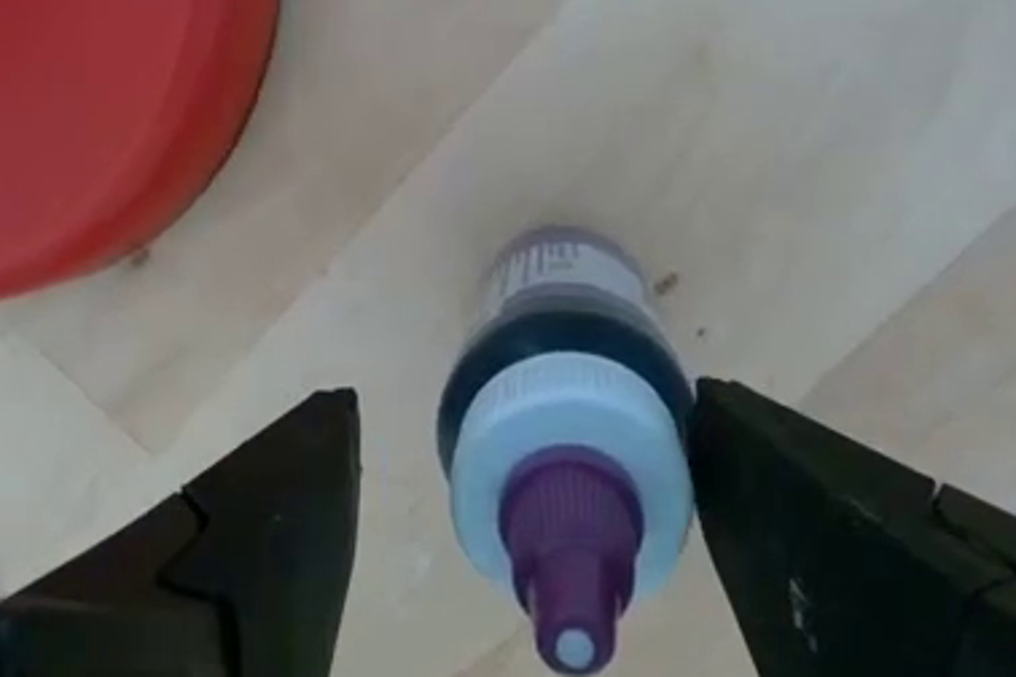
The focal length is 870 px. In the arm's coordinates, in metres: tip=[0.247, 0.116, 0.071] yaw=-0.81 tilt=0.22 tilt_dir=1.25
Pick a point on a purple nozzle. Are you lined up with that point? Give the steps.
Purple nozzle: pixel (571, 503)
Going straight down, the gripper lands at: (517, 404)
Gap right in the image ≈ 0.006 m
Gap up in the image ≈ -0.004 m
Image right, in the arm's axes = (cos(yaw), sin(yaw)) = (cos(-0.81), sin(-0.81)) = (0.689, -0.724)
Image up, in the arm's axes = (-sin(yaw), cos(yaw)) = (0.724, 0.689)
Move = gap right · image right + gap up · image up = 0.006 · (0.689, -0.724) + (-0.004) · (0.724, 0.689) = (0.001, -0.007) m
New position = tip + move = (0.247, 0.116) + (0.001, -0.007) = (0.248, 0.109) m
Length of the move = √(0.001² + (-0.007)²) = 0.007 m
Lined up (within 0.02 m)? 0.007 < 0.02, so yes
